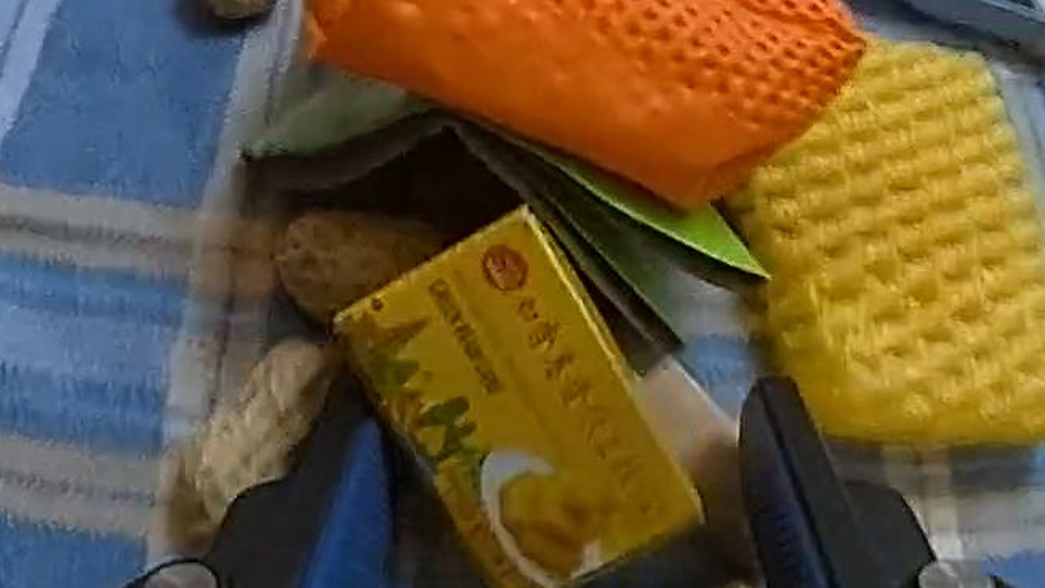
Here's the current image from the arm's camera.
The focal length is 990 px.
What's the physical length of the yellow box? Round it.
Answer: 4 centimetres
